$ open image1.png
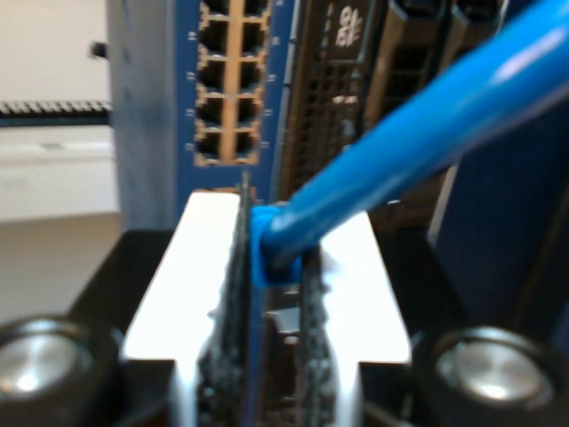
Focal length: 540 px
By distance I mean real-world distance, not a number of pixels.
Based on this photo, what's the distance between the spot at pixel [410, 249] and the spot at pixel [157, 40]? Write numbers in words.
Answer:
Seventeen centimetres
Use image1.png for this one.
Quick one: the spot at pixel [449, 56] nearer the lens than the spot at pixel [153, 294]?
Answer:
No
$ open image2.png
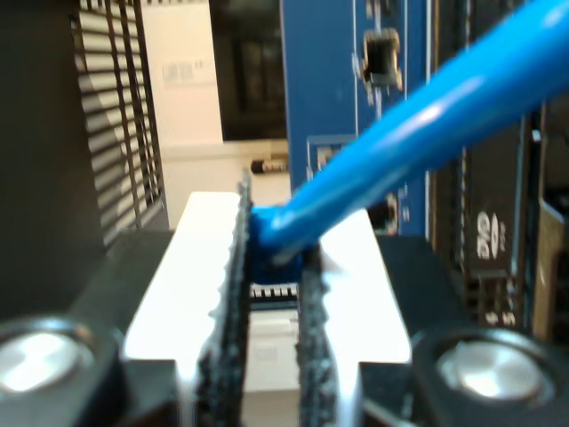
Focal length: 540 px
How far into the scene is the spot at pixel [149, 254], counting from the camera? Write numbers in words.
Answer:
Nine centimetres
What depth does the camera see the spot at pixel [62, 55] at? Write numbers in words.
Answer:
Thirty-seven centimetres
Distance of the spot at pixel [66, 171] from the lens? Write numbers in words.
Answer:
Thirty-six centimetres
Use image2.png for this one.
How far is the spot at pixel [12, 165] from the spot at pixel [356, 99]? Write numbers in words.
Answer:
Twenty-two centimetres
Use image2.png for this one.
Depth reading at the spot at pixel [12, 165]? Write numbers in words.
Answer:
Thirty centimetres
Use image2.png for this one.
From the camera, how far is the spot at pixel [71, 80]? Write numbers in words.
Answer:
Thirty-eight centimetres
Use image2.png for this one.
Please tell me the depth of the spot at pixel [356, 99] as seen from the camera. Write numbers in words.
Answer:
Seventeen centimetres
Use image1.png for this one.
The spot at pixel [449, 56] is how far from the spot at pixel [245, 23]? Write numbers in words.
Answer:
Eight centimetres
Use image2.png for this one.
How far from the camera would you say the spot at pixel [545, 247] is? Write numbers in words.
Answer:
Eighteen centimetres
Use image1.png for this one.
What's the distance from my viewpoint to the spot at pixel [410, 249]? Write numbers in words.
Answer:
Nine centimetres
